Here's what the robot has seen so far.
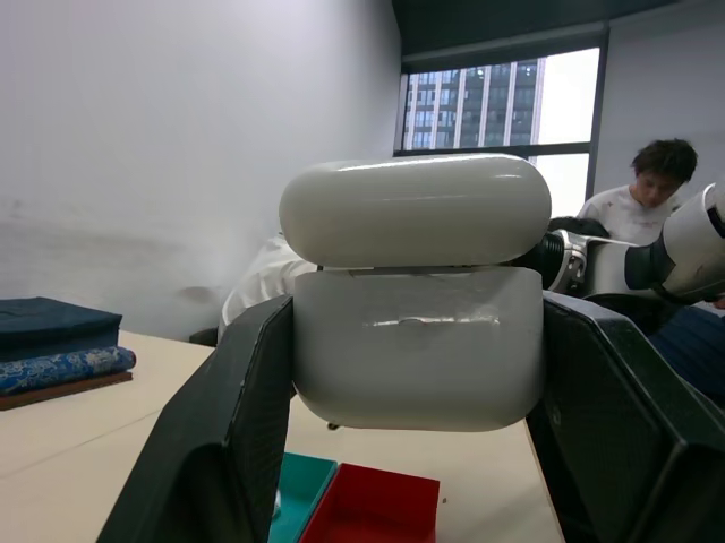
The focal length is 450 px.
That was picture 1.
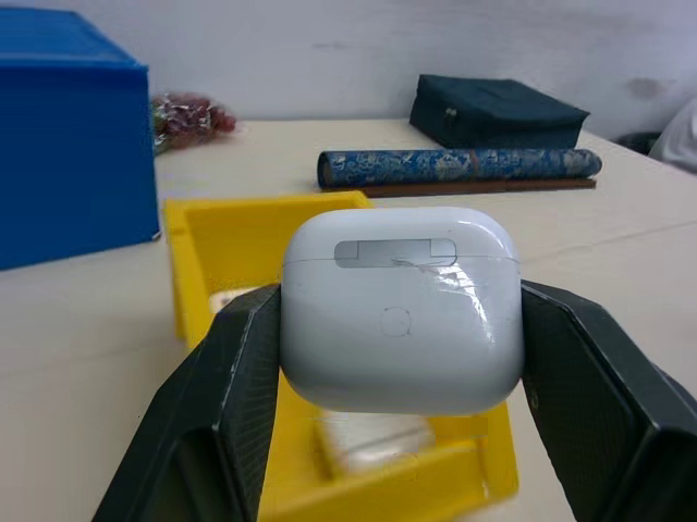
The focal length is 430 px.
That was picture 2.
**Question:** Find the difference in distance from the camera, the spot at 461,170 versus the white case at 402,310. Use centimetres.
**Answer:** Just about 42.5 cm.

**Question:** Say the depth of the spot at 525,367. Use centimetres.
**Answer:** Approximately 9.1 cm.

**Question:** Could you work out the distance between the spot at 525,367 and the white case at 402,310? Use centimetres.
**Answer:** Around 2.9 cm, point to point.

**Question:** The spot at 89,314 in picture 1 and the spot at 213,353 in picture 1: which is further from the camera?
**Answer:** the spot at 89,314 in picture 1

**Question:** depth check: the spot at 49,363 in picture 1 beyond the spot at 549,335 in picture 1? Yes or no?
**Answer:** yes

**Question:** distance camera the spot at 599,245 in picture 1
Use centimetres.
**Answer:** Around 36.0 cm.

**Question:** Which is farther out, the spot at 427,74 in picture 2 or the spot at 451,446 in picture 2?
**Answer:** It would be the spot at 427,74 in picture 2.

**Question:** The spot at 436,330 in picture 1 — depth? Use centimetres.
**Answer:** Close to 8.7 cm.

